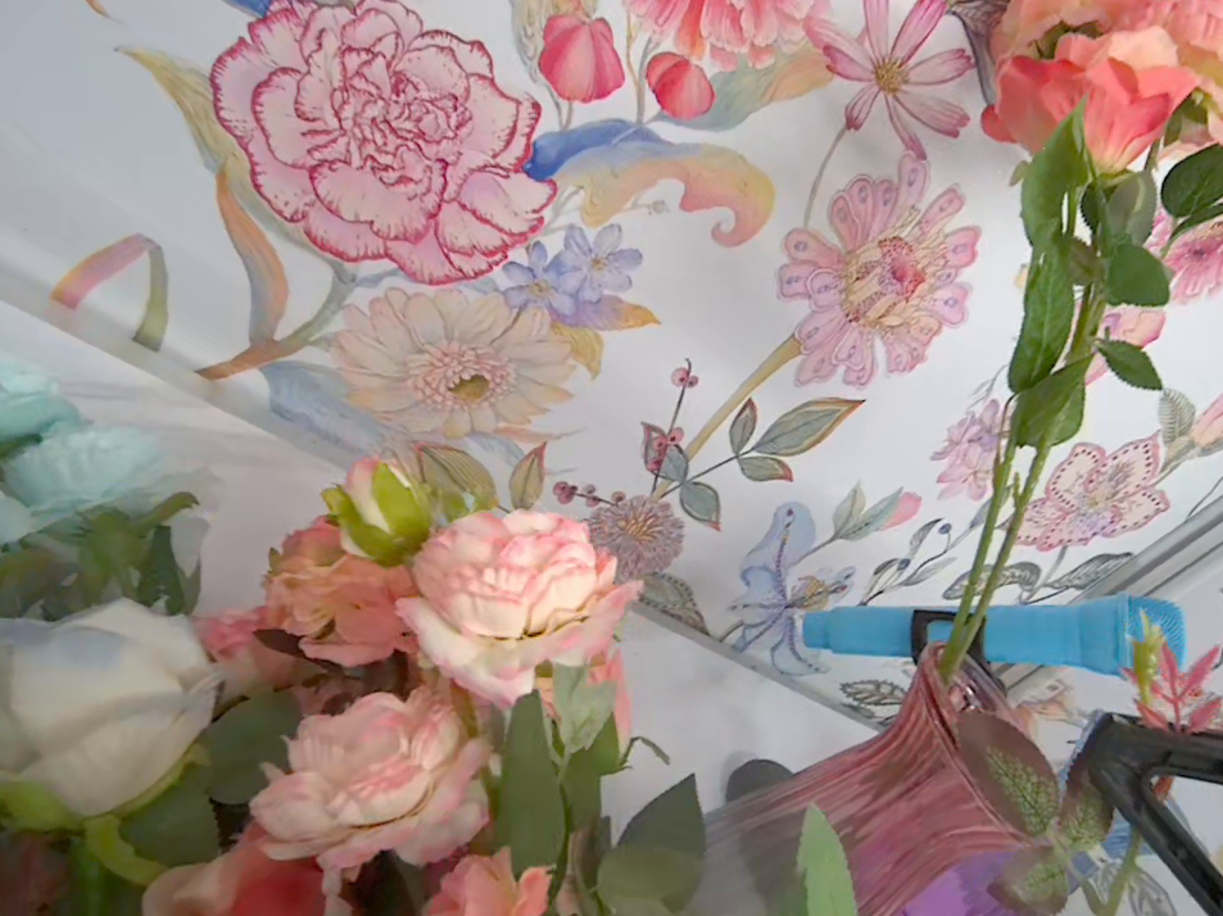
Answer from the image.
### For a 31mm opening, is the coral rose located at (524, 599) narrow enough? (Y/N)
N

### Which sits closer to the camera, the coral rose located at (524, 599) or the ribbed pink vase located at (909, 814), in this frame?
the coral rose

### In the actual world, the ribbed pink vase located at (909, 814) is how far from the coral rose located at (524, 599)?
approximately 0.200m

